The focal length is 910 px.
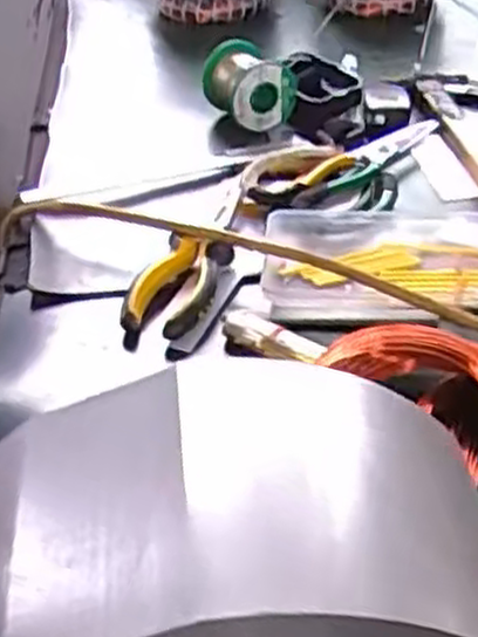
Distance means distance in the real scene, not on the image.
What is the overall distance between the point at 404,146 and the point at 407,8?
1.238ft

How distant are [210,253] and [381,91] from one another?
0.918ft

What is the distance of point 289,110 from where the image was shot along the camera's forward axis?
0.773 m

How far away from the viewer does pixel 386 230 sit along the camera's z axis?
613 mm

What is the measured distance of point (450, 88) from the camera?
80.9 centimetres

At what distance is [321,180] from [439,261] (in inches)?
4.82

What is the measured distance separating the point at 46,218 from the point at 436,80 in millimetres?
376

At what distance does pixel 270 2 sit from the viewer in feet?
3.349

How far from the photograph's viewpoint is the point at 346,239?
0.615 metres

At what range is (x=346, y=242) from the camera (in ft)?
2.016

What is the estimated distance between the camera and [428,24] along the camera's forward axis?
0.990 m

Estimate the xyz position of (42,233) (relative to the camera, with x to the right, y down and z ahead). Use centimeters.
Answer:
(-13.9, -6.0, 65.9)

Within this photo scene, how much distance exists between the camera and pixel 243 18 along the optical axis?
40.48 inches

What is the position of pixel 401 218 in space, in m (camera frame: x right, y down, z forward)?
(0.110, -0.068, 0.613)

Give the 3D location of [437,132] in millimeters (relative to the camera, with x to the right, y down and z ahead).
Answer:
(163, -152, 744)

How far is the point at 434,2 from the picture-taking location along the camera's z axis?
1006mm
